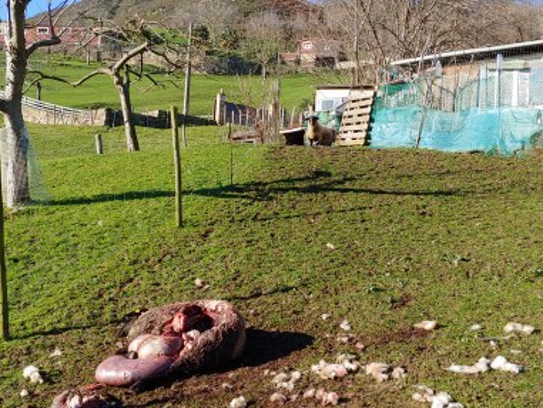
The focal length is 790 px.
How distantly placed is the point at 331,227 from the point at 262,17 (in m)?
45.9

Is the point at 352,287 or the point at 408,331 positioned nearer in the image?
the point at 408,331

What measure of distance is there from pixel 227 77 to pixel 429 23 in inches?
1266

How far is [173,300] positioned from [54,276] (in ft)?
6.33

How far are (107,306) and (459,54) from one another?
816 inches

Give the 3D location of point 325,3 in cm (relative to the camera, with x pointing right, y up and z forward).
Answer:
(299, 1106, 4357)

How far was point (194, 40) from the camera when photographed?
26.6m

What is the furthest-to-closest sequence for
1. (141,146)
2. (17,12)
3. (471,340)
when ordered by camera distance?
(141,146)
(17,12)
(471,340)

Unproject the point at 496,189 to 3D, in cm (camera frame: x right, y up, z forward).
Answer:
(429, 29, 1492)

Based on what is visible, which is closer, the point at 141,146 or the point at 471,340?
the point at 471,340

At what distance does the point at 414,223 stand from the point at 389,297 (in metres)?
3.70

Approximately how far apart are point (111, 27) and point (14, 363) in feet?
36.4

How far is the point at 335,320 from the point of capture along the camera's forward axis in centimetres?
847

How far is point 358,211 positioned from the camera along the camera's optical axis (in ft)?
43.4

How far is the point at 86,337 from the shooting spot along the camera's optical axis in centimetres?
841

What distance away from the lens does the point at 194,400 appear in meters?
6.59

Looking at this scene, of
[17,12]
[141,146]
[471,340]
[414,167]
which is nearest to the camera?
[471,340]

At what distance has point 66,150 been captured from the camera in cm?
2739

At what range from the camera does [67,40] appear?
20.4 m

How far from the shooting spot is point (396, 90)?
25.2 meters

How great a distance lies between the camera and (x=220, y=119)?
3985 centimetres

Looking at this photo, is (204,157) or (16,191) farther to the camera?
(204,157)

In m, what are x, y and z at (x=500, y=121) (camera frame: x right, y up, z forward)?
(5.59, 2.00, 19.06)
